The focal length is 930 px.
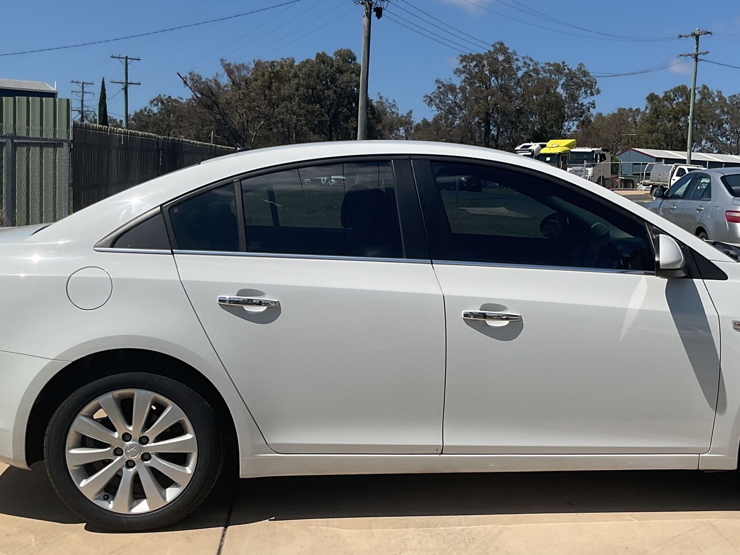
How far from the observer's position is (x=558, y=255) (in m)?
4.15

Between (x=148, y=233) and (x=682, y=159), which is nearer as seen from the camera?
(x=148, y=233)

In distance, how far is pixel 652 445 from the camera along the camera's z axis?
13.4ft

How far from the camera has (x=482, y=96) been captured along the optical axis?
69229 mm

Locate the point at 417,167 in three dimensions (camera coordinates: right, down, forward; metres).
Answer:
(0.22, -0.50, 4.25)

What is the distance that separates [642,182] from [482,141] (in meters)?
14.7

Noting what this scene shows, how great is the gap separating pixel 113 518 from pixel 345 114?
54.5 meters

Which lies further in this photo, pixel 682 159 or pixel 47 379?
pixel 682 159

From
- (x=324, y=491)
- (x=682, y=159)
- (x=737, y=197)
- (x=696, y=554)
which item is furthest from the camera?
(x=682, y=159)

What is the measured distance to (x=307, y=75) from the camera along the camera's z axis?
180 feet

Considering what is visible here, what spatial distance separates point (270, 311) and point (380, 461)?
2.69ft

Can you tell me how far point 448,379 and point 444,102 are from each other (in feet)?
220

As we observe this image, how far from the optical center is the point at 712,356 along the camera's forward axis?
4.01m

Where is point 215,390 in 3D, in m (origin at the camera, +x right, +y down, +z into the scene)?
(-0.66, 0.49, 4.04)

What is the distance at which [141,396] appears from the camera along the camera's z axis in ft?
13.0

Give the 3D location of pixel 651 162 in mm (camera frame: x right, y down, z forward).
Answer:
(23287, -9565, 75749)

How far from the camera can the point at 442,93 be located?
69442mm

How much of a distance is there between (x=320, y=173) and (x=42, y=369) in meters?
1.45

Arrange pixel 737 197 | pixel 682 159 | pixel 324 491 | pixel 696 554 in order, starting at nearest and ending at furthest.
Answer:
1. pixel 696 554
2. pixel 324 491
3. pixel 737 197
4. pixel 682 159

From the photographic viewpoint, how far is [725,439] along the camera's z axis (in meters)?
4.08

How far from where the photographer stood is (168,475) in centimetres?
401

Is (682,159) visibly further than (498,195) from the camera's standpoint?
Yes

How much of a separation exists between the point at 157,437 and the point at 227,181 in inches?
45.6
